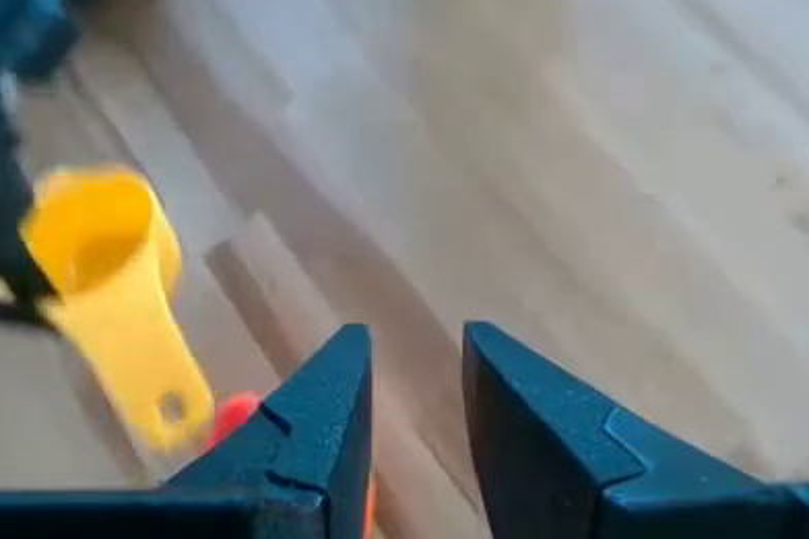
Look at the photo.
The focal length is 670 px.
How deep is the yellow plastic measuring cup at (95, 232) relative to the fingertips, in the gripper's pointing direction? Tell me briefly.
Looks like 20.5cm.
How far should you strafe to line up with the yellow plastic measuring cup? Tell me briefly.
Estimate: 13.9cm to the left.
